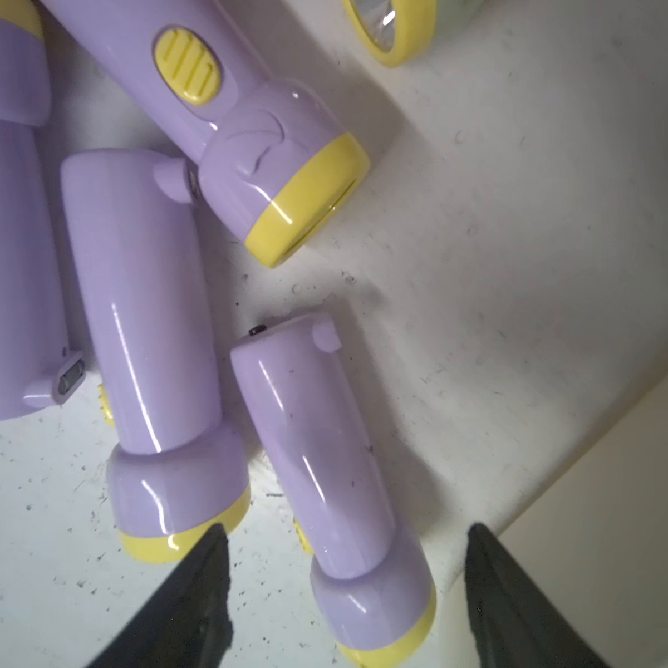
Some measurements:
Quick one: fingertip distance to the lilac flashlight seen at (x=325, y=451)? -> about 3.4 centimetres
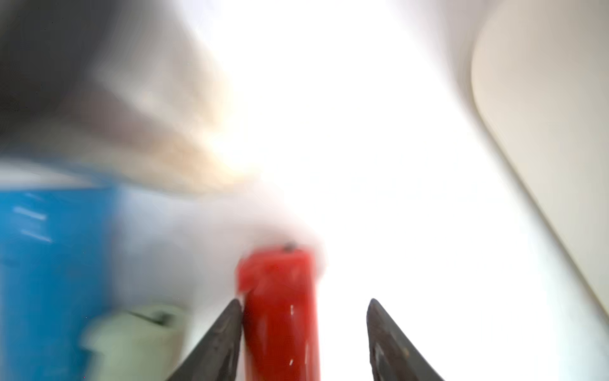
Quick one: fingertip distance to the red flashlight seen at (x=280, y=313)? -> about 1.5 centimetres
